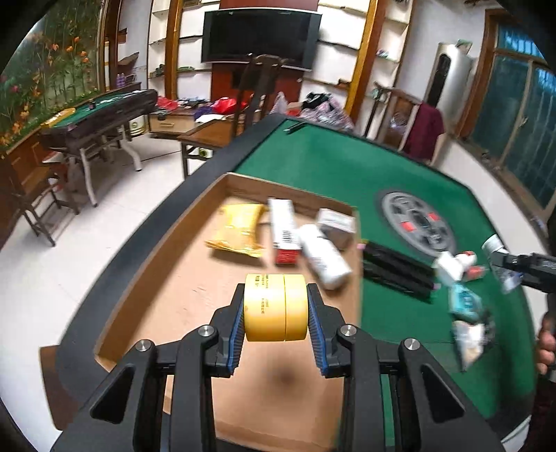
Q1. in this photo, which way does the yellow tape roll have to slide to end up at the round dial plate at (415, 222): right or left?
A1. right

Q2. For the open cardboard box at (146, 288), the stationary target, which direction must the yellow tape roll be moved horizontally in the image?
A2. left

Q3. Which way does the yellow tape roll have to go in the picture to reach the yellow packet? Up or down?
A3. up

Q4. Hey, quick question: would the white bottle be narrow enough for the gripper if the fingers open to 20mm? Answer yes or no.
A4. no

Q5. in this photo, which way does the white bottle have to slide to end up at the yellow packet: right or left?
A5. left

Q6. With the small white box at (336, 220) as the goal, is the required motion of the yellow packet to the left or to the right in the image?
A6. right

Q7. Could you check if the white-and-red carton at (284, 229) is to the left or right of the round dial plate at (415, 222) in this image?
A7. left

